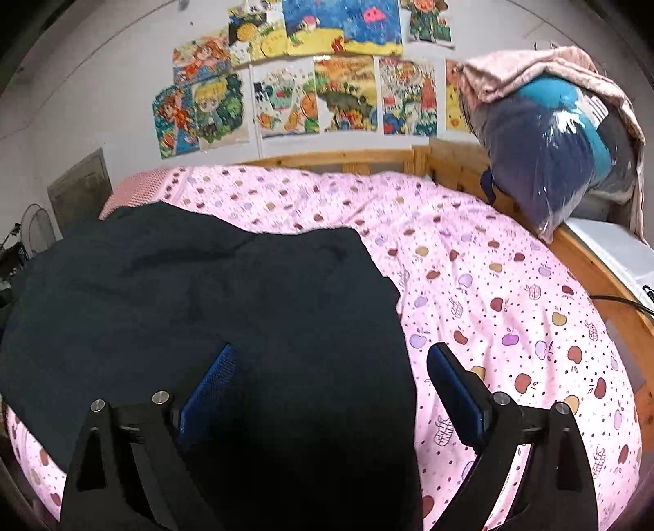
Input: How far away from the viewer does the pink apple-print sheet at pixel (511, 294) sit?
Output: ~22.7 cm.
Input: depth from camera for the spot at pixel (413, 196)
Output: ~48.3 cm.
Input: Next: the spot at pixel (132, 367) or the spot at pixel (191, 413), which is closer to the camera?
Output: The spot at pixel (191, 413).
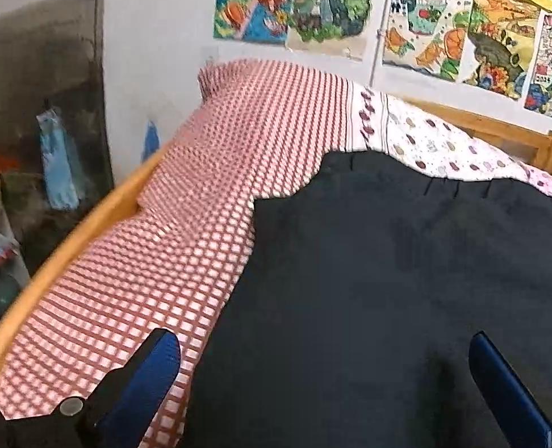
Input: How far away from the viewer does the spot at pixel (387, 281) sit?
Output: ~14.1 cm.
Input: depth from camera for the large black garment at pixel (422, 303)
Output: ~13.4 cm.
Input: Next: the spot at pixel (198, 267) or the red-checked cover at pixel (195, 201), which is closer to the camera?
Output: The spot at pixel (198, 267).
